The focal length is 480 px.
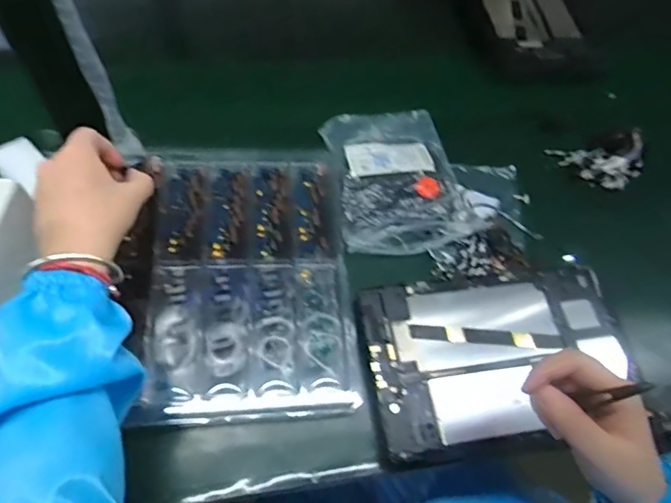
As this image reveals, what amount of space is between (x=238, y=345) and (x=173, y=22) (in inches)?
31.59

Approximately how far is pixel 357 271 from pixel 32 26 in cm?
33.9

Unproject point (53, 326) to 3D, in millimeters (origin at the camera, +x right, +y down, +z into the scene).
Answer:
(-166, 44, 283)

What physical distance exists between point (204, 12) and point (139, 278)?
0.735 m

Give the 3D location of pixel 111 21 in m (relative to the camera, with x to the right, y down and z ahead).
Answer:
(-0.426, -0.439, 0.916)

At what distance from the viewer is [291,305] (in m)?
0.438

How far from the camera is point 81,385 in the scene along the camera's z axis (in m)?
0.277

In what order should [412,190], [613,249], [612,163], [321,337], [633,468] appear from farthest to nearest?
[613,249] → [612,163] → [412,190] → [321,337] → [633,468]

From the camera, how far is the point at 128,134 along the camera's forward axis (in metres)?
0.505

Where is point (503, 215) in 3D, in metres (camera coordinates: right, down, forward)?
(0.186, -0.040, 0.534)

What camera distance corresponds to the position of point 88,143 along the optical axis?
36.7cm

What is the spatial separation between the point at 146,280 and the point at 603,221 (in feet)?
1.845

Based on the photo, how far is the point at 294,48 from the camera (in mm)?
1001

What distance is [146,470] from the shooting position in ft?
1.224

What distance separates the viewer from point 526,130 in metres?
0.714

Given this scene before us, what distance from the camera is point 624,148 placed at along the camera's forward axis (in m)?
0.608

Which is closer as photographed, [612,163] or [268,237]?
[268,237]

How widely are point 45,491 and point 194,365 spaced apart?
6.88 inches

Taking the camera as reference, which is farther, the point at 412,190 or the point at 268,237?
the point at 412,190

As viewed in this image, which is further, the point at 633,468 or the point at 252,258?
the point at 252,258

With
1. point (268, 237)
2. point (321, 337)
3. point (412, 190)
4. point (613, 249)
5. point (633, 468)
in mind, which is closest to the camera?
point (633, 468)

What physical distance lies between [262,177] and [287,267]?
0.374 feet

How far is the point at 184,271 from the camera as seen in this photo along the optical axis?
44.2 cm
